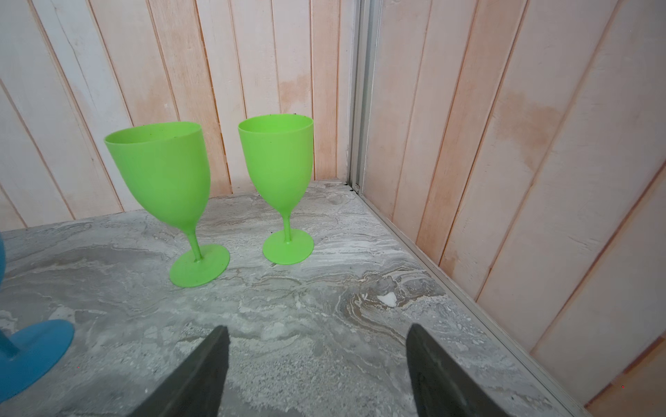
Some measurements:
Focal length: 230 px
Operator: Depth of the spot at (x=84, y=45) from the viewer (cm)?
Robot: The spot at (x=84, y=45) sits about 34.5 centimetres away.
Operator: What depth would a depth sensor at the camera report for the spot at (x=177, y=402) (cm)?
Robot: 6.1 centimetres.
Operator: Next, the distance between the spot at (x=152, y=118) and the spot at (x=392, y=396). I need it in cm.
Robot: About 50.4 centimetres apart.
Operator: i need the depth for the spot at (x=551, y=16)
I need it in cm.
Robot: Roughly 20.7 centimetres.
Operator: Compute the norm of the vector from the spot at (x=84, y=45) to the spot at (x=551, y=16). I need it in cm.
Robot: 57.5 centimetres or so.
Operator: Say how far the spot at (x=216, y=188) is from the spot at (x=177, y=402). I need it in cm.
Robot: Best guess: 47.1 centimetres.
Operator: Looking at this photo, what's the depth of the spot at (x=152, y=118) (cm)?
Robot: Maybe 40.8 centimetres.
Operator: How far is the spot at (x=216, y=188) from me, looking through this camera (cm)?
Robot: Estimated at 49.1 centimetres.
